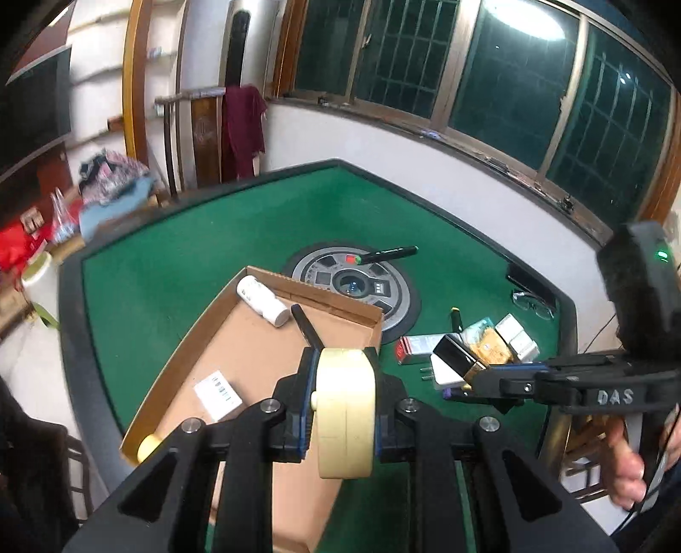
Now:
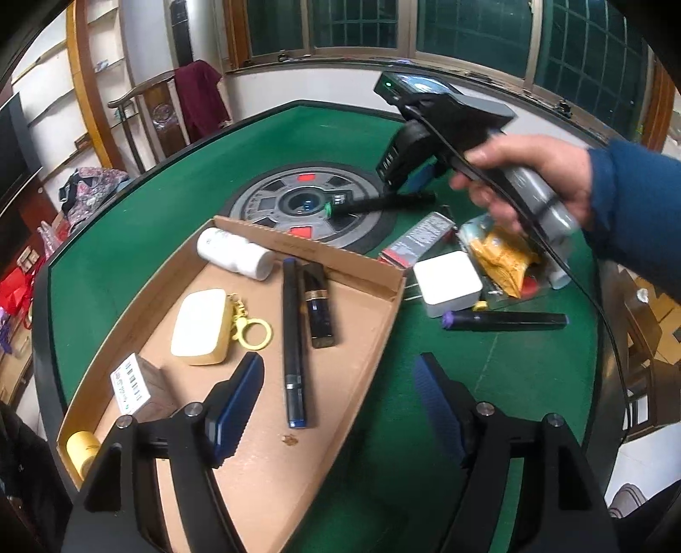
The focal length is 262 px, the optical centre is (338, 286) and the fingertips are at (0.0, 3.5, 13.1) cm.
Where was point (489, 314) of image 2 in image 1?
[474, 392]
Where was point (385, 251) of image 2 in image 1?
[403, 338]
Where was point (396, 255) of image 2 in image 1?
[410, 343]
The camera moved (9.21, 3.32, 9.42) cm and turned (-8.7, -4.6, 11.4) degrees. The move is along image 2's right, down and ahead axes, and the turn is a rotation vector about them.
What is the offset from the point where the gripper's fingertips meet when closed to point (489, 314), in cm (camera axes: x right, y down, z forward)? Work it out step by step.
Match in image 1: (474, 392)
Lens distortion: too large to triangulate
Depth by eye ~ 19.7 cm
Right of the camera ~ 12.9 cm
Down from the camera ~ 2.3 cm
From the fingertips = (right, down, depth) - fingertips = (12.9, 2.3, 19.7) - (0.0, 3.5, 13.1) = (12.9, -1.2, 6.6) cm
Is that point where the fingertips would close? no
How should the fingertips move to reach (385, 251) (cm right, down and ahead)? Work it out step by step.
Match in image 1: (403, 338)
Lens distortion: too large to triangulate
Depth by eye ~ 22.5 cm
Right of the camera = (x - centre x) * depth / focal length = (385 - 338) * 22.5 / 262 = 4.0 cm
Down from the camera = (y - centre y) * depth / focal length = (251 - 286) * 22.5 / 262 = -3.0 cm
From the fingertips = (right, down, depth) - fingertips = (4.0, -3.0, 22.5) - (0.0, 3.5, 13.1) = (4.0, -6.5, 9.4) cm
Is that point where the fingertips would close? no
